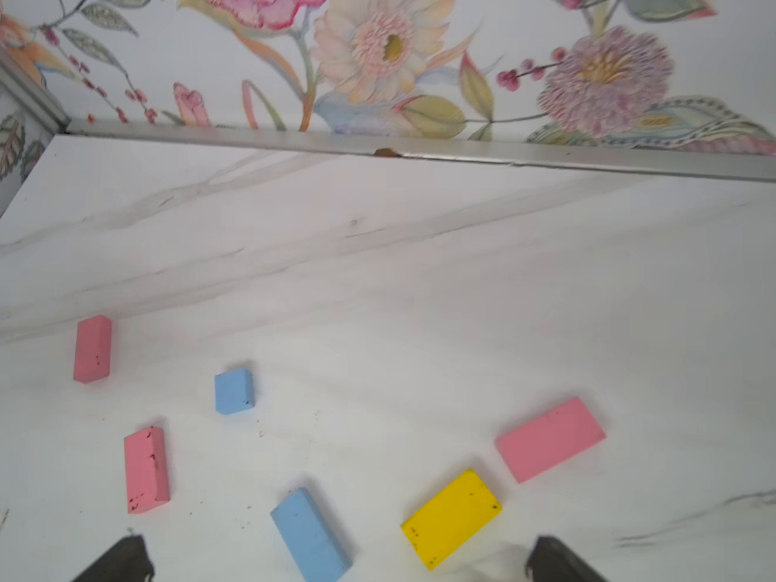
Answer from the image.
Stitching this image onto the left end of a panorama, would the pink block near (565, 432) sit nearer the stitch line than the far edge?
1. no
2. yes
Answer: 2. yes
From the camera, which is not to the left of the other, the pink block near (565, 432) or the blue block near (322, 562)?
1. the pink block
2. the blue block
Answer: 1. the pink block
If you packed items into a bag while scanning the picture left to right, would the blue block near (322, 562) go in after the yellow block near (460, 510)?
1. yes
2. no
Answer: 2. no
